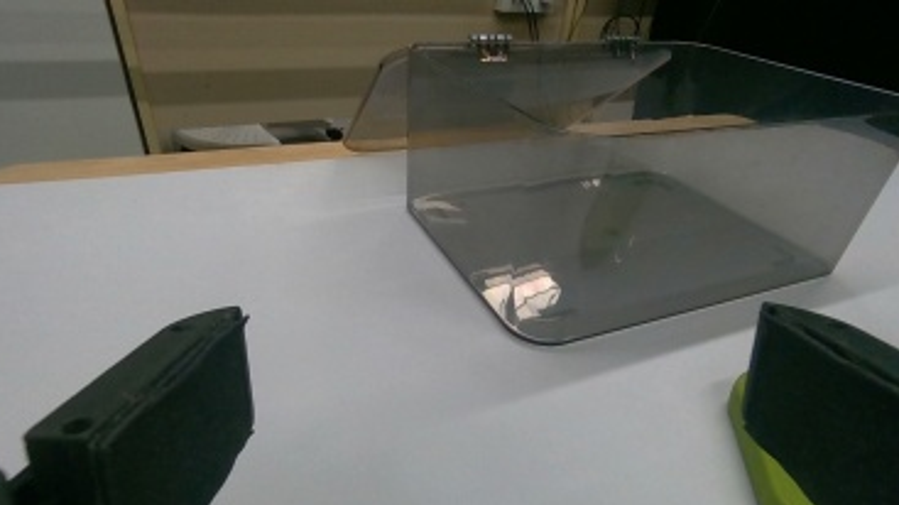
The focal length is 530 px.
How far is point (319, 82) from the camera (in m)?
1.366
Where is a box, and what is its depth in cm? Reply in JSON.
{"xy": [647, 177], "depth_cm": 20.2}
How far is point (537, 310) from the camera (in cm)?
23.2
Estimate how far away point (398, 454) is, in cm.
18.9
